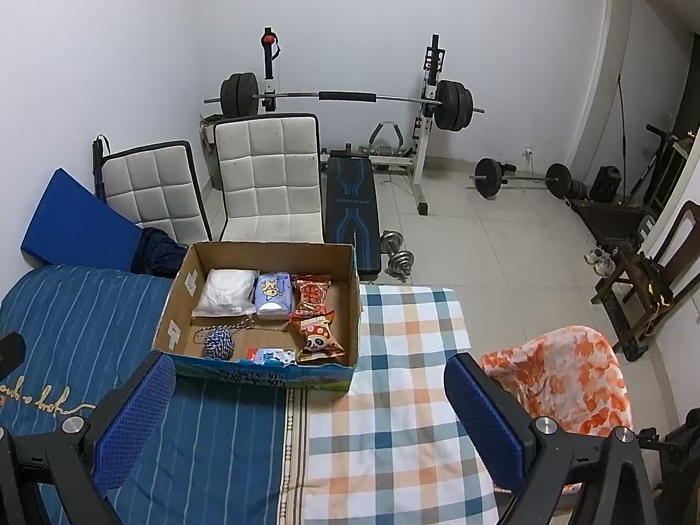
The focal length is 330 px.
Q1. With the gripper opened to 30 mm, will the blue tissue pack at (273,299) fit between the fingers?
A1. No

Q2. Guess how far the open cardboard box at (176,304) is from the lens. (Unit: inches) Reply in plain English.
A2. From where the picture was taken, the open cardboard box at (176,304) is about 22.3 in away.

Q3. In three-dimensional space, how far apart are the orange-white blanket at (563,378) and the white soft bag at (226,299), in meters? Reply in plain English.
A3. The distance from the orange-white blanket at (563,378) to the white soft bag at (226,299) is 0.704 m.

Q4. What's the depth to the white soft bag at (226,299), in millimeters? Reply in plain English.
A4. The distance between the lens and the white soft bag at (226,299) is 595 mm.

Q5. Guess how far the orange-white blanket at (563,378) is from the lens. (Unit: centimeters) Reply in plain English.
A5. Looking through the camera, the orange-white blanket at (563,378) is about 47.8 cm away.

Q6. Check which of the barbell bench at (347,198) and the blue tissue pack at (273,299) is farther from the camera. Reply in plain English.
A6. In this photo, of the barbell bench at (347,198) and the blue tissue pack at (273,299), the more distant one is the barbell bench.

